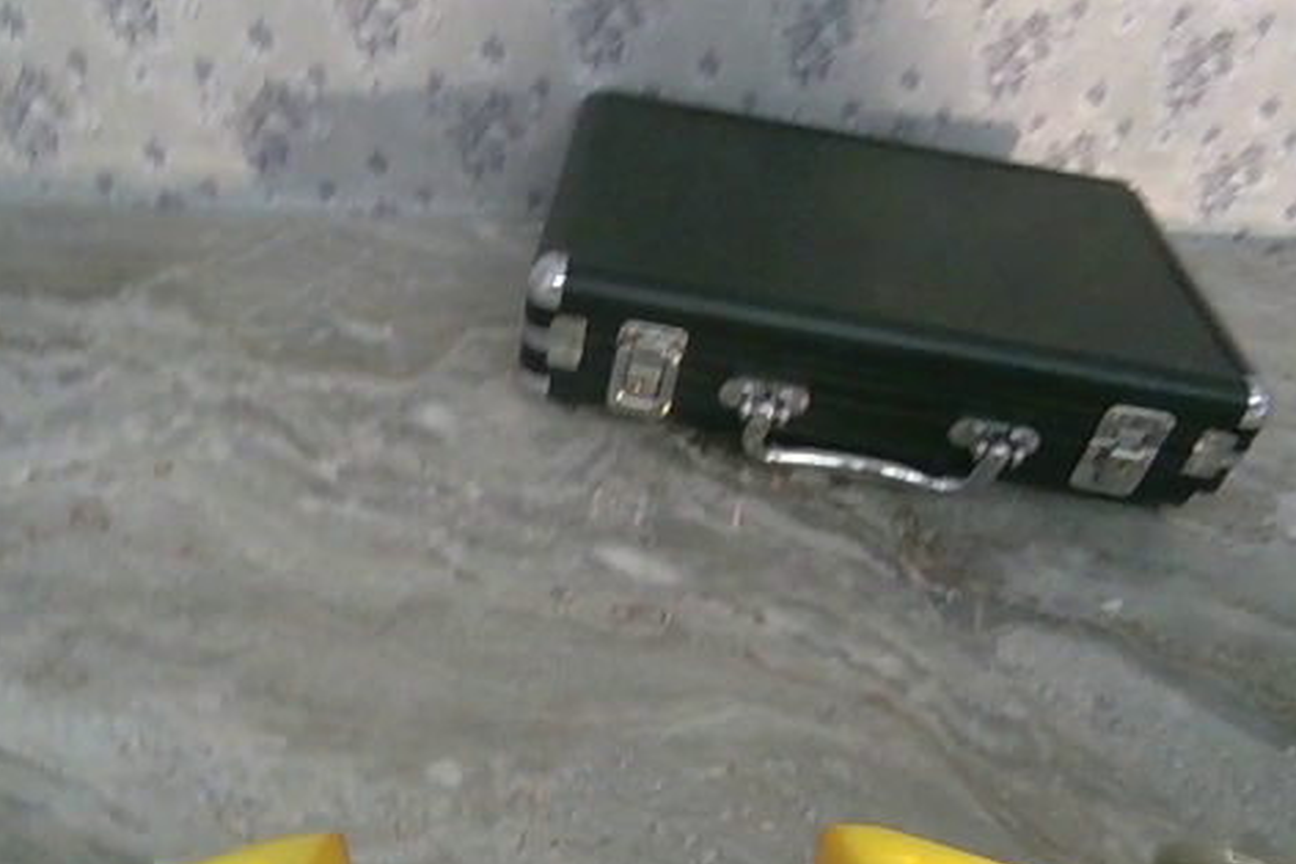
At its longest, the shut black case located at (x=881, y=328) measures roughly 289mm.
